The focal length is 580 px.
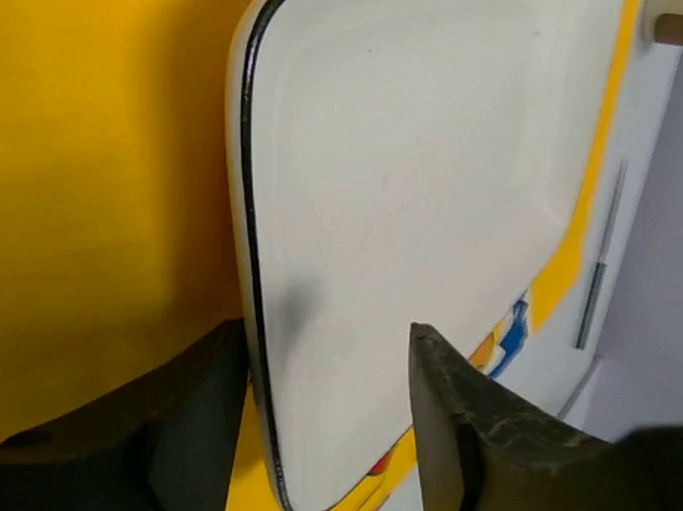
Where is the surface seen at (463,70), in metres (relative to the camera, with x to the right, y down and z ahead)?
(0.042, -0.064, 0.203)

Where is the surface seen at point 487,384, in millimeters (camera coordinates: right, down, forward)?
(25, 22, 99)

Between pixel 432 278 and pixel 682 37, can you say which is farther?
pixel 682 37

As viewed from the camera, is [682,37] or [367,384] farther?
[682,37]

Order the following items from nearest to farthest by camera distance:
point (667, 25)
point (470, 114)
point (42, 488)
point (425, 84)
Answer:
point (42, 488) → point (425, 84) → point (470, 114) → point (667, 25)

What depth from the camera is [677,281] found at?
2.435ft

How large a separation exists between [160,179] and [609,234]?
558mm

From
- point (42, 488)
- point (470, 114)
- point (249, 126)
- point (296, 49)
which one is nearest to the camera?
point (42, 488)

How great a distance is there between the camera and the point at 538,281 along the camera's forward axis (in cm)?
42.5

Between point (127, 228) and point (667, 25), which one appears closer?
point (127, 228)

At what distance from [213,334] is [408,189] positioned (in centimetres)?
9.2

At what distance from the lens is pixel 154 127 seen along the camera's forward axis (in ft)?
0.404

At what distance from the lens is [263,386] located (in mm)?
140

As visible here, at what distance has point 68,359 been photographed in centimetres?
12.5

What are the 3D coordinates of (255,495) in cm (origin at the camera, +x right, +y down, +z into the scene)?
(-3.1, 8.7, 20.7)

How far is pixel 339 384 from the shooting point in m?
0.186

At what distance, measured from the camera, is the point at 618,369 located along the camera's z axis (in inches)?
33.40

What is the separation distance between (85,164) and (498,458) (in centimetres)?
9.3

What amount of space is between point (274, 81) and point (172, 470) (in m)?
0.078

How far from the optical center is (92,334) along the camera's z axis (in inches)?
5.04

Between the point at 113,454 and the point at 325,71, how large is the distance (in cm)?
10.6

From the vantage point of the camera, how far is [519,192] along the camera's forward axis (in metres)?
0.287

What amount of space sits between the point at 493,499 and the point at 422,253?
16.0 centimetres
